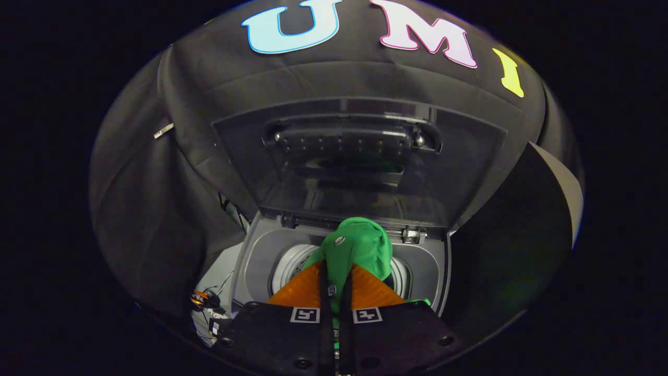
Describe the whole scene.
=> A gripper with orange fingers holds a green cloth over the opening of a grey machine with its dark lid raised. Dark fabric covers the background, with large colourful letters at the top. The view is rounded by a fisheye lens, with black around the edges.
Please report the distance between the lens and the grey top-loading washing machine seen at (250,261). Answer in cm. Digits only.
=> 27.3
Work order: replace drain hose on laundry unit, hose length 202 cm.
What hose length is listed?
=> 202 cm
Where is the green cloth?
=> The green cloth is between the gripper's fingers, over the opening of the grey machine.
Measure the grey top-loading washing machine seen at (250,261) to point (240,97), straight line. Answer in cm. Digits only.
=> 58.4
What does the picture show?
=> It shows a gripper holding a green cloth over an open grey machine that looks like a top-loading washer.
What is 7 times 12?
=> 7 times 12 is 84.
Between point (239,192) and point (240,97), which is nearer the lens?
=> point (240,97)
